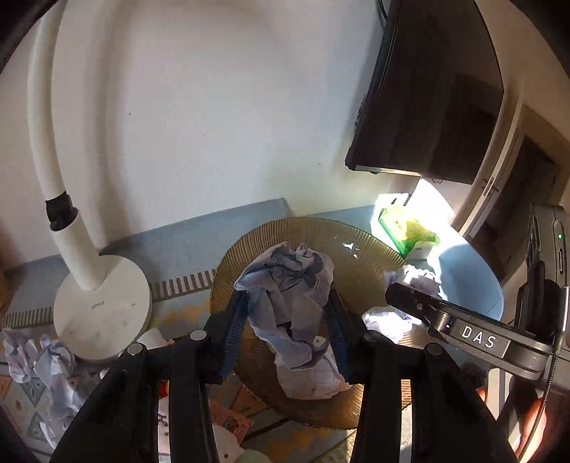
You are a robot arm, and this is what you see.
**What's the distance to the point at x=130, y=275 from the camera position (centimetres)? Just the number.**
23.7

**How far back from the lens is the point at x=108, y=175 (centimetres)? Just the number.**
20.8

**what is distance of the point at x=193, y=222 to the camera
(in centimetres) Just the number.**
32.6

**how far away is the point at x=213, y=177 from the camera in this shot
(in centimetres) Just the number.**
30.0

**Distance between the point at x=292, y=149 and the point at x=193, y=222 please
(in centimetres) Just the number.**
19.7

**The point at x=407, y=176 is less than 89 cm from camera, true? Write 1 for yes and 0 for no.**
1

